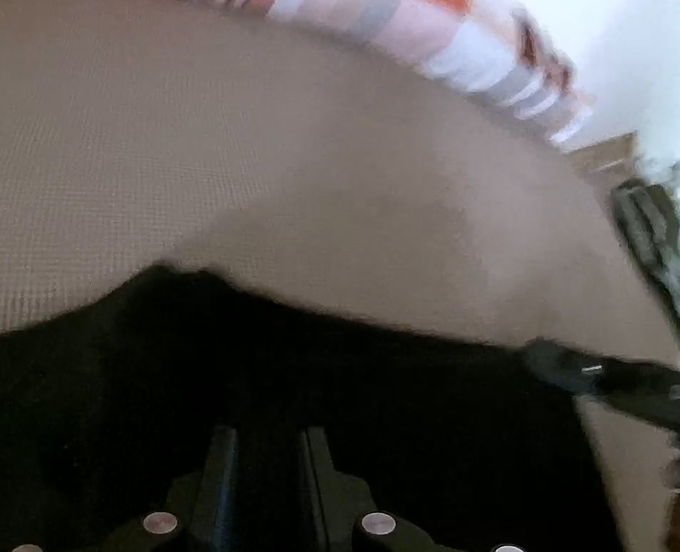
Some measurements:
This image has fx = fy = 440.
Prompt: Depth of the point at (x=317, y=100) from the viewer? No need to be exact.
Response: 30 centimetres

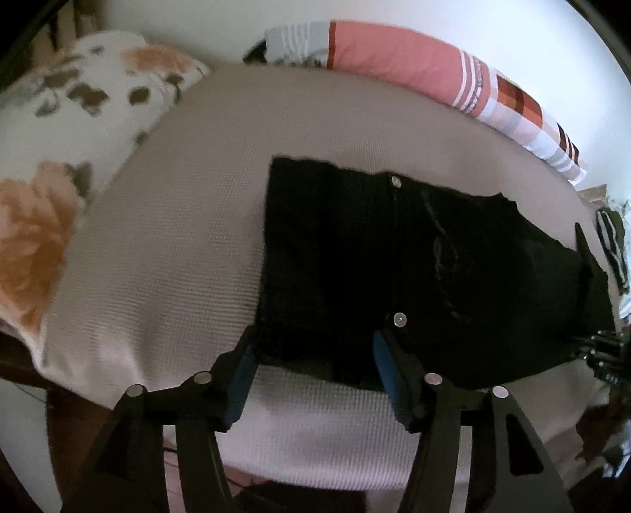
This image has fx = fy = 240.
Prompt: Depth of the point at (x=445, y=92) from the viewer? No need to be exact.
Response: 37 centimetres

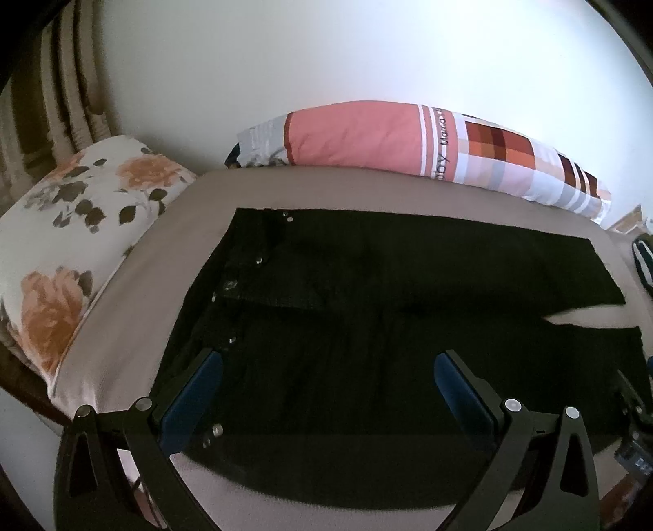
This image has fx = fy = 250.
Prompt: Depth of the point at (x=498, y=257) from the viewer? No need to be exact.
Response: 31 centimetres

